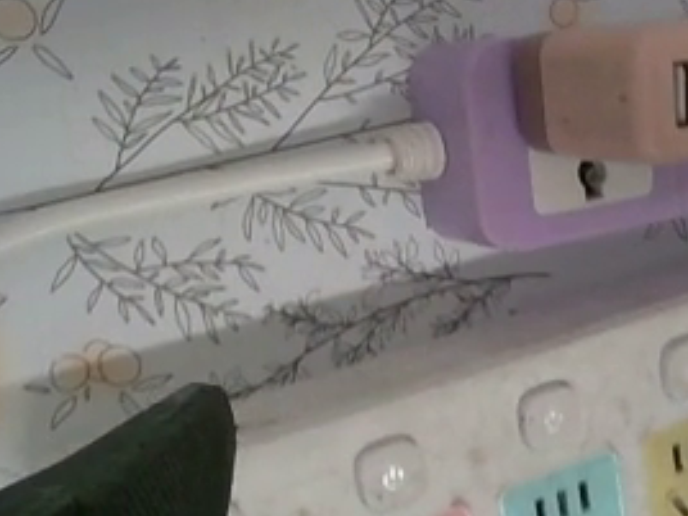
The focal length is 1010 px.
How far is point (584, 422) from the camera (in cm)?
24.8
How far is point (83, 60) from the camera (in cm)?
21.4
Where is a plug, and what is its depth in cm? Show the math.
Location: (658, 93)
Endpoints: (650, 25), (662, 163)
Span in the image = √((662 - 650)² + (163 - 25)²) = 139 px
Actual span ≈ 2.6 cm
Distance from the camera = focal length · actual span / span in the image = 1010 · 2.6 / 139 = 18.9 cm
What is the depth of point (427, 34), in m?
0.248
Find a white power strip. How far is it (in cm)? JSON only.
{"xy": [453, 499], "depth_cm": 23.5}
